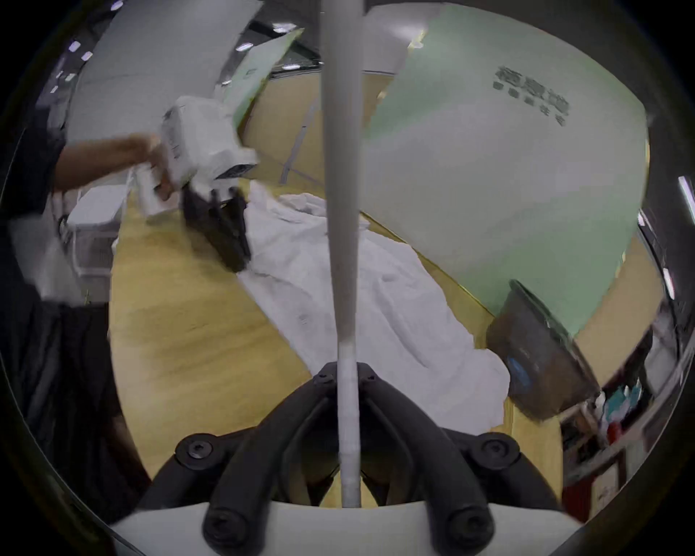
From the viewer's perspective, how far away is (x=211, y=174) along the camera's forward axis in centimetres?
17.4

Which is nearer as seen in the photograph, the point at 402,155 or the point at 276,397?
the point at 276,397

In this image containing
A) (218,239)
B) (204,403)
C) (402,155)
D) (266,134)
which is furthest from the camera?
(266,134)

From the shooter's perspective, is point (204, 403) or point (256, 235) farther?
point (256, 235)

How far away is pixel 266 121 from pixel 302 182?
796 mm

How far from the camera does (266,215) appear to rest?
1.330 feet

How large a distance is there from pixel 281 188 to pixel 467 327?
737 millimetres

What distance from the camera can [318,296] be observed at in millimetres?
275

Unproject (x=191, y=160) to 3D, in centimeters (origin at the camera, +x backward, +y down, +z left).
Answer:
(-15.0, -12.3, 16.3)

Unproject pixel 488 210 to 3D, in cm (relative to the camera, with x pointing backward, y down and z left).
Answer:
(-54.2, -22.2, -45.8)

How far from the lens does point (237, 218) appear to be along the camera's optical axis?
23.2cm

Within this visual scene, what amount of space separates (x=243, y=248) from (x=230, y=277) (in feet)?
0.131

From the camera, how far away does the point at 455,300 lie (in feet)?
1.714

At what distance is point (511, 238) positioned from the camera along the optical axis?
0.510m

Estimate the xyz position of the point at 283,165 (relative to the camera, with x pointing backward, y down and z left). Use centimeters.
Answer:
(-112.3, -70.6, 40.2)

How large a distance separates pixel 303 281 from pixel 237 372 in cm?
16.0

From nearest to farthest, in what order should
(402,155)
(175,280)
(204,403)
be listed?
(204,403), (175,280), (402,155)

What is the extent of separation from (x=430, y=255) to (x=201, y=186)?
68.9 centimetres

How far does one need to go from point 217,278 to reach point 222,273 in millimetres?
13

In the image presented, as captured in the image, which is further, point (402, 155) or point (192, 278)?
point (402, 155)

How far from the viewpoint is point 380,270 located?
395 mm

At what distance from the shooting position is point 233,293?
21.8 cm

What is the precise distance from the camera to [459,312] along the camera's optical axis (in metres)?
0.472
